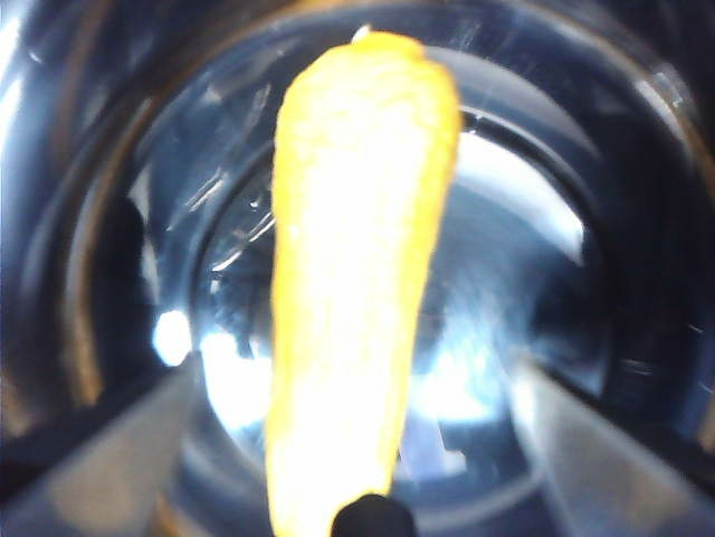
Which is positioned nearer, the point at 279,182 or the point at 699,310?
the point at 279,182

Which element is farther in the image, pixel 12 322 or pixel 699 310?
pixel 699 310

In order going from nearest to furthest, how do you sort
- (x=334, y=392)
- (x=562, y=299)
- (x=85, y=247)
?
(x=334, y=392) < (x=85, y=247) < (x=562, y=299)

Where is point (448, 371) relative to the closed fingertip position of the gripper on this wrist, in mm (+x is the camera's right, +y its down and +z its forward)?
(24, 3, 33)

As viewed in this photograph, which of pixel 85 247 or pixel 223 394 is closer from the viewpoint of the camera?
pixel 85 247

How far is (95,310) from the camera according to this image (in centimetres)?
14.4

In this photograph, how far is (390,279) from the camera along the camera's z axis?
110 millimetres

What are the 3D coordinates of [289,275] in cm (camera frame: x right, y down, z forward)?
(-1.7, 0.2, 11.1)

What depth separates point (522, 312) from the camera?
161 mm

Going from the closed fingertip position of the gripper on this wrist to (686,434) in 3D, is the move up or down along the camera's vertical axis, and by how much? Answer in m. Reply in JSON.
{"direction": "down", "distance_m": 0.020}

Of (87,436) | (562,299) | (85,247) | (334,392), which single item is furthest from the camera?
(562,299)

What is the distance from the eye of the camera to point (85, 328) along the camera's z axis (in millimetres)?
141

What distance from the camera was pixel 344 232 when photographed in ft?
0.359

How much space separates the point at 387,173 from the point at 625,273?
0.092 meters

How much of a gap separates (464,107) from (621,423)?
0.101 meters

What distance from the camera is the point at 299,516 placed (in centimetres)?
10.6

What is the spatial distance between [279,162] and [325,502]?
7.5 centimetres

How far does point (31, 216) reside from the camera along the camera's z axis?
0.122 meters

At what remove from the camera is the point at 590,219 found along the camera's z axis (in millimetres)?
158

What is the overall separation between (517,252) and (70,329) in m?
0.133

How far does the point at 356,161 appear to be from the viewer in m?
0.110

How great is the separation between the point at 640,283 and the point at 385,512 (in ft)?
0.344

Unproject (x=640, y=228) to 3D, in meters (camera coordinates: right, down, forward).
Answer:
(0.081, -0.011, 0.150)

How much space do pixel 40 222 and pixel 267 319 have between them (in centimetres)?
6.9

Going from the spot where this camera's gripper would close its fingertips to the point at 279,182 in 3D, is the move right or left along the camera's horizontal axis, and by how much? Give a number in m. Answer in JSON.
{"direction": "left", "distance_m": 0.021}

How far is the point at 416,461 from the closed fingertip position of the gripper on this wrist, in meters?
0.025

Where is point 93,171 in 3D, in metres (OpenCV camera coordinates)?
(-0.071, -0.025, 0.131)
